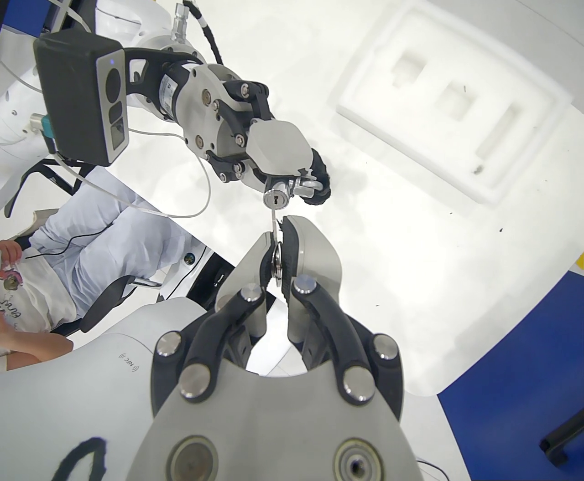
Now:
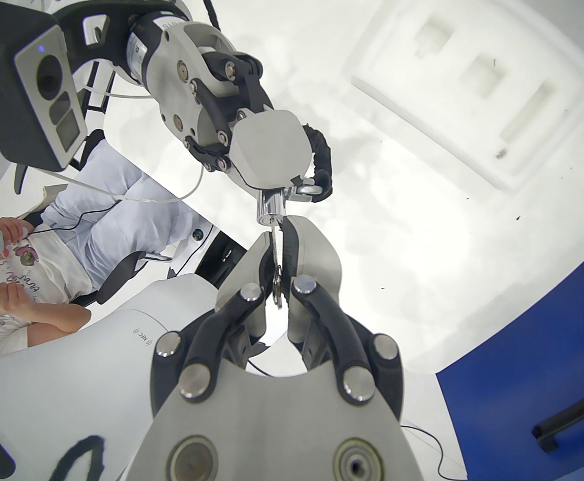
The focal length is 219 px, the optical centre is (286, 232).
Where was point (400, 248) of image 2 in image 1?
[391, 264]
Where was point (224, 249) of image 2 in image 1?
[216, 273]
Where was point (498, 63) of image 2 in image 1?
[468, 89]
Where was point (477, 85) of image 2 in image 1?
[450, 109]
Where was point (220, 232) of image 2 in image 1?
[213, 254]
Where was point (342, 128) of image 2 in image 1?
[330, 152]
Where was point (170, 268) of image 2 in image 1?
[159, 295]
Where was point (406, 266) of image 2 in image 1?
[398, 282]
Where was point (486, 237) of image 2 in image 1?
[472, 250]
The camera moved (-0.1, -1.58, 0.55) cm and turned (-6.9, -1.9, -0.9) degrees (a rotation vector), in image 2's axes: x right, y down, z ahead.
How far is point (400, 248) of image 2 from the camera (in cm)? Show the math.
In image 1: (391, 264)
Lens distortion: small
Without the rotation = (391, 264) rotated by (6.9, 1.9, 0.9) degrees = (399, 239)
Parallax in y = 239 − 248 = -9 px, too small to triangulate
Depth by eye ≈ 41.1 cm
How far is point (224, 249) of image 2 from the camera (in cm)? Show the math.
In image 1: (216, 273)
Lens distortion: small
Without the rotation = (216, 273) rotated by (6.9, 1.9, 0.9) degrees = (224, 245)
Parallax in y = 245 − 249 = -4 px, too small to triangulate
Depth by eye ≈ 89.5 cm
